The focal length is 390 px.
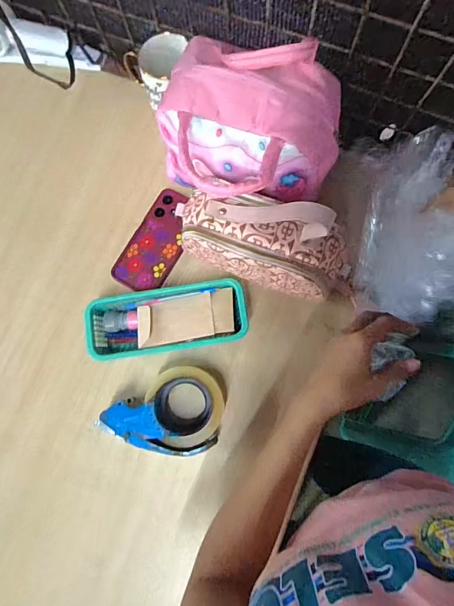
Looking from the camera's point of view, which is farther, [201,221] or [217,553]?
[201,221]

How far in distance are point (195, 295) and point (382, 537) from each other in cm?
37.3

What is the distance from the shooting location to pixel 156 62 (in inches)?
21.66

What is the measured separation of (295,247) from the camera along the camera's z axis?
1.465ft

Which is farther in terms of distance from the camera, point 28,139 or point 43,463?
point 28,139

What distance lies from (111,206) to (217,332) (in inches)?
11.19

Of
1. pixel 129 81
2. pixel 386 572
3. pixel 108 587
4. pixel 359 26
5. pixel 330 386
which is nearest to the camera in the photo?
pixel 386 572

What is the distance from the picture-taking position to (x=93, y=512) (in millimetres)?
579

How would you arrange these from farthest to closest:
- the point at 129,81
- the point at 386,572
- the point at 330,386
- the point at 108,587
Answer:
the point at 129,81 > the point at 108,587 > the point at 330,386 > the point at 386,572

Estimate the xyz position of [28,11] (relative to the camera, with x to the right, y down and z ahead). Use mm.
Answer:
(-335, -490, 658)

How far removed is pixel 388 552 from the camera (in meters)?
0.259

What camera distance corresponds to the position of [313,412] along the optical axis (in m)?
0.392

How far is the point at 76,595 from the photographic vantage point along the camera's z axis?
1.833 feet

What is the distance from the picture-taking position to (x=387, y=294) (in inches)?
21.37

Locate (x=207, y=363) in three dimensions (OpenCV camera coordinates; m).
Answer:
(-0.029, 0.090, 0.584)

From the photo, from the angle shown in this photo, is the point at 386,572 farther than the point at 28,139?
No

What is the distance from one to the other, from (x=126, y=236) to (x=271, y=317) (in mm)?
265

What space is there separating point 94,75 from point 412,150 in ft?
1.756

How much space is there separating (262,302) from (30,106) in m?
0.547

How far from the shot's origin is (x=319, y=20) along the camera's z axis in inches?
18.22

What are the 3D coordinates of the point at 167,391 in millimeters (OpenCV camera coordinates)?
(-86, 129, 568)

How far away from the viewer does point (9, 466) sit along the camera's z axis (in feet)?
1.938

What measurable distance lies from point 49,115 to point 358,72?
520mm
